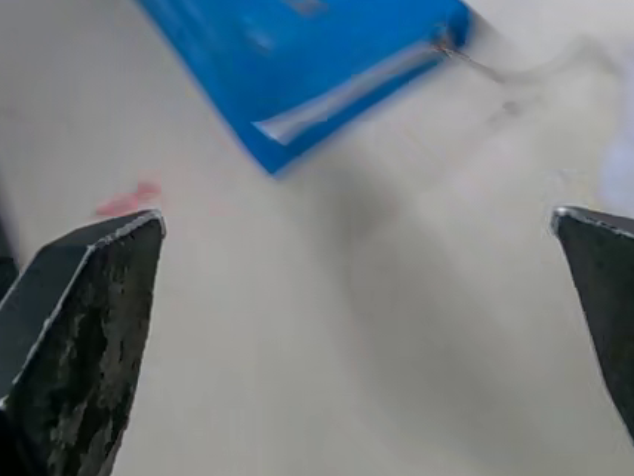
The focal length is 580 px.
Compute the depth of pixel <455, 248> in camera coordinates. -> 16.3 centimeters
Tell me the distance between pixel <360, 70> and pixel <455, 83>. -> 3.2 centimeters
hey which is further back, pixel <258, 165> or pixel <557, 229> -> Pixel <258, 165>
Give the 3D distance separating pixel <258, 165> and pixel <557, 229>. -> 10.1 centimeters
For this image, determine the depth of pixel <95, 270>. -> 7.0 centimeters
